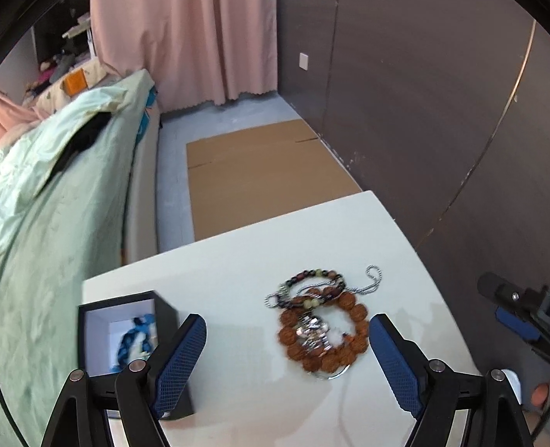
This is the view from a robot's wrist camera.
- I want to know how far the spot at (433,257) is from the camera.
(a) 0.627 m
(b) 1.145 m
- a
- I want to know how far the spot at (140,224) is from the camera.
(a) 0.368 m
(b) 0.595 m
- b
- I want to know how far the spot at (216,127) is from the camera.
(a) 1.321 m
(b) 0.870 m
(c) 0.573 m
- a
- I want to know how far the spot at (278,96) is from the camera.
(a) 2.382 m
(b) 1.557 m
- b
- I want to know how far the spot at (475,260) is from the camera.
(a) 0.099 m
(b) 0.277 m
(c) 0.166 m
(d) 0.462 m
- d
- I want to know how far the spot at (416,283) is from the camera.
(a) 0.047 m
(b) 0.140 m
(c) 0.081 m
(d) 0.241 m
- d
